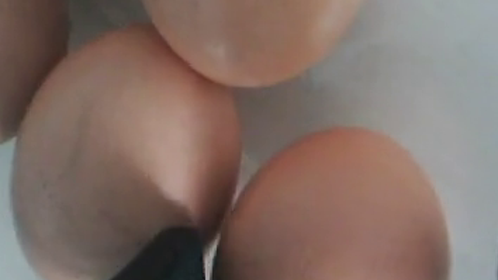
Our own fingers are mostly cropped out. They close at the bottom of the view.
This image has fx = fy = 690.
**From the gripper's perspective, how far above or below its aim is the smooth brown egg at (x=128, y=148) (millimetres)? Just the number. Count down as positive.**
-24

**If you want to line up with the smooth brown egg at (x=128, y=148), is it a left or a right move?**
left

